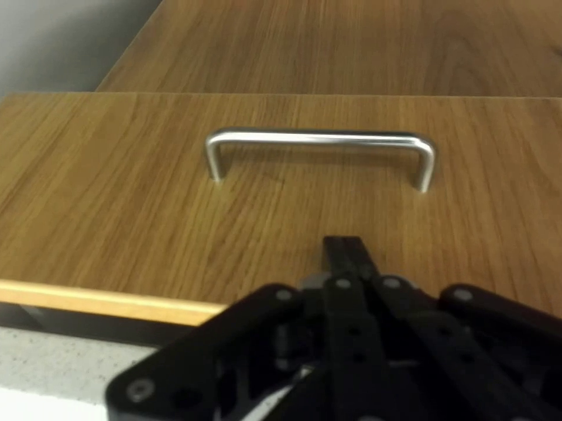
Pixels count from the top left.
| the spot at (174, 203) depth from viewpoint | 20.1 cm |
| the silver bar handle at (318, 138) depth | 18.3 cm |
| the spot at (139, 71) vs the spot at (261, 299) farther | The spot at (139, 71) |
